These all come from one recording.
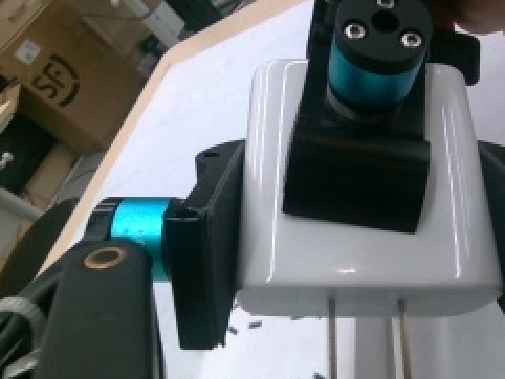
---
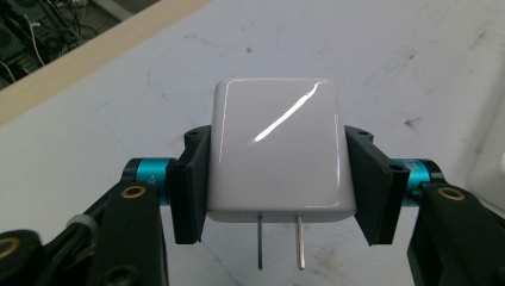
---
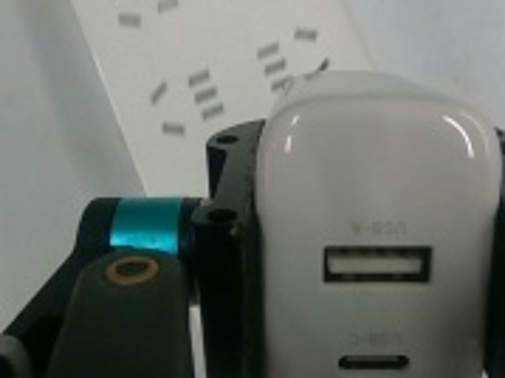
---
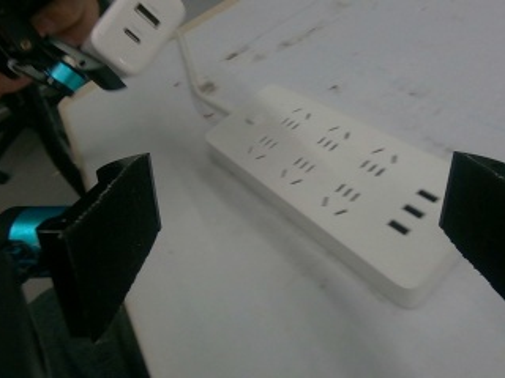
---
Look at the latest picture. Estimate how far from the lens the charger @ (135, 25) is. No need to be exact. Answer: 17 cm
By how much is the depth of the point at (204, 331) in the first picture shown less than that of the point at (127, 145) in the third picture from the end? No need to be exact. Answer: 12 cm
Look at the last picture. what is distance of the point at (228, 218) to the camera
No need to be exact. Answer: 28 cm
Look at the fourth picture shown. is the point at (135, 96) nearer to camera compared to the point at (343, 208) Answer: No
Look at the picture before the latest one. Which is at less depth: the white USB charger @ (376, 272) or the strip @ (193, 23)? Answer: The white USB charger
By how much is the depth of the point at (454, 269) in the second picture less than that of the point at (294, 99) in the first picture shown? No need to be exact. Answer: 5 cm
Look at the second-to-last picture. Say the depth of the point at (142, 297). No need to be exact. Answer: 7 cm
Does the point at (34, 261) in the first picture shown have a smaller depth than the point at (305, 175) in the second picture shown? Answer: No
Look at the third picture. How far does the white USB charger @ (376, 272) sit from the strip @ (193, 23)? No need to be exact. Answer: 15 cm
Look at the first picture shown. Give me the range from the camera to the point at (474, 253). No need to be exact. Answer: 8 cm
